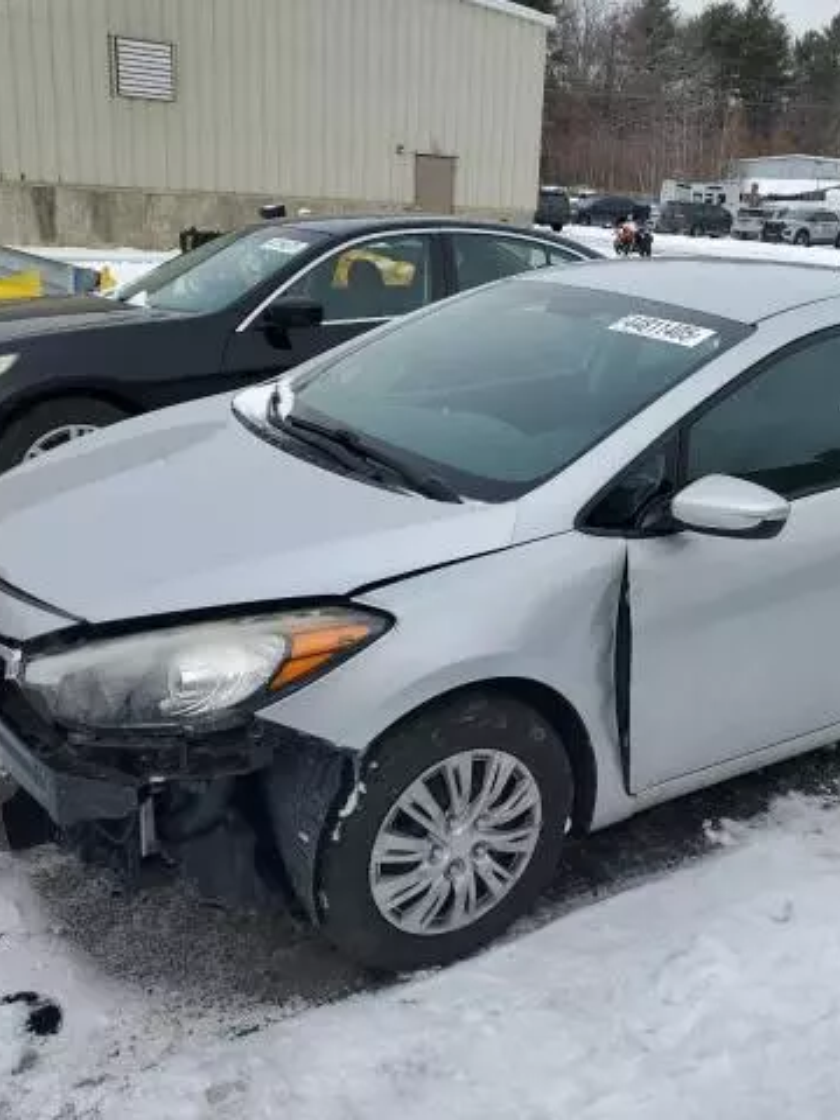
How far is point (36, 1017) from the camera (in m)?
2.645
